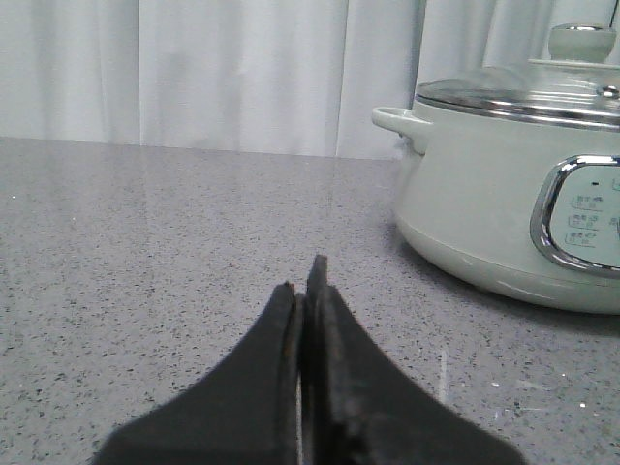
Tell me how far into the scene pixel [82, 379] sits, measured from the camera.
Around 244 mm
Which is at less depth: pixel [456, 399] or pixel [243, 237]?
Pixel [456, 399]
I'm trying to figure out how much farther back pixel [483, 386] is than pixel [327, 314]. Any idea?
Around 153 mm
